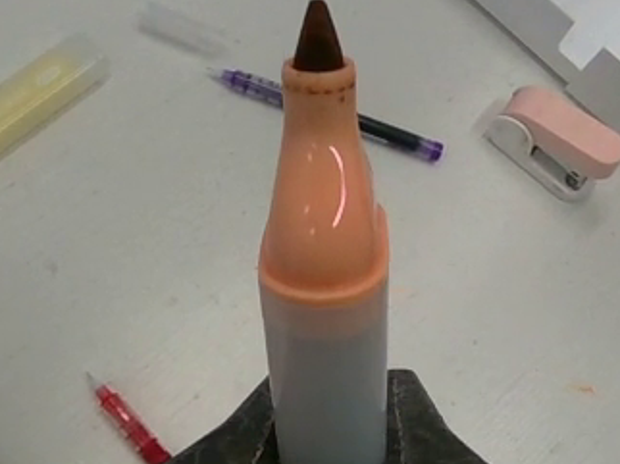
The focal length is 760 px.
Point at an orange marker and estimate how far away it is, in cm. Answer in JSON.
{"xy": [326, 233], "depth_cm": 7.9}
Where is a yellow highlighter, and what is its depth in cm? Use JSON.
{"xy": [10, 110], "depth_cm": 33.1}
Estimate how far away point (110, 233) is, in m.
0.34
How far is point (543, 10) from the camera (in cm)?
39.9
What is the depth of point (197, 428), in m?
0.33
